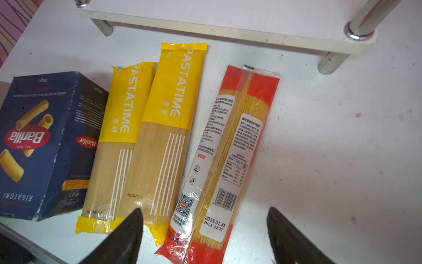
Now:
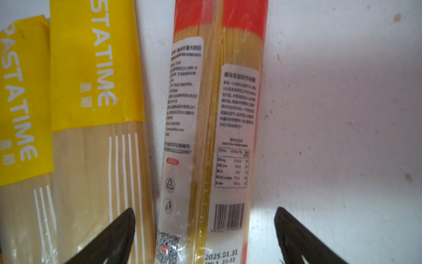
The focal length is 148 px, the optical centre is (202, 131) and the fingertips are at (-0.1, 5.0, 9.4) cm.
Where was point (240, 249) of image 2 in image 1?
[227, 225]
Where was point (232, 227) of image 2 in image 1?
[225, 207]
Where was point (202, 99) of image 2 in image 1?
[227, 128]
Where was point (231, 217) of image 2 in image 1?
[227, 200]
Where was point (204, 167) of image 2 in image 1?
[218, 164]
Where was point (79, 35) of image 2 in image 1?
[170, 77]
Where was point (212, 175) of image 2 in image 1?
[222, 170]
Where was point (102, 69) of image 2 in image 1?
[177, 97]
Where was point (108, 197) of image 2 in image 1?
[161, 165]
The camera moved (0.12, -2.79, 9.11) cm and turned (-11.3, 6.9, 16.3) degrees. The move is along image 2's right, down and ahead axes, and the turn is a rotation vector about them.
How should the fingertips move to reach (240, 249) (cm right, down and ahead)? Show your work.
Match in image 1: (227, 225)
Lens distortion: small
Corrected for the turn = (227, 225) rotated by (11.3, -6.9, -16.3) degrees = (226, 180)
Shift in y = 180 - 249 = -69 px
Pixels from centre = 180 - 131 = 49 px
Depth = (focal length * move down - pixels from centre * move ahead) / shift = (148 * (-2.79) - 49 * 9.11) / (-69) = (-412.92 - 446.39) / (-69) = -859.31 / (-69) = 12.5 cm
Right of the camera: about 3.2 cm
Down from the camera: about 9.4 cm
Offset = (right, down, depth) - fingertips = (3.2, 9.4, 12.5) - (-0.1, 5.0, 9.4) = (3.3, 4.4, 3.1) cm
Between the fingers? no
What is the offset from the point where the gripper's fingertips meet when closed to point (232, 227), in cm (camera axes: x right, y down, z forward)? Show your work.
Match in image 1: (225, 207)
Lens distortion: small
Corrected for the turn = (225, 207) rotated by (11.3, -6.9, -16.3) degrees = (221, 166)
Shift in y = 166 - 227 = -61 px
Pixels from centre = 166 - 131 = 35 px
Depth = (focal length * move down - pixels from centre * move ahead) / shift = (148 * (-2.79) - 35 * 9.11) / (-61) = (-412.92 - 318.85) / (-61) = -731.77 / (-61) = 12.0 cm
Right of the camera: about 2.5 cm
Down from the camera: about 7.3 cm
Offset = (right, down, depth) - fingertips = (2.5, 7.3, 12.0) - (-0.1, 5.0, 9.4) = (2.6, 2.3, 2.6) cm
Between the fingers? no
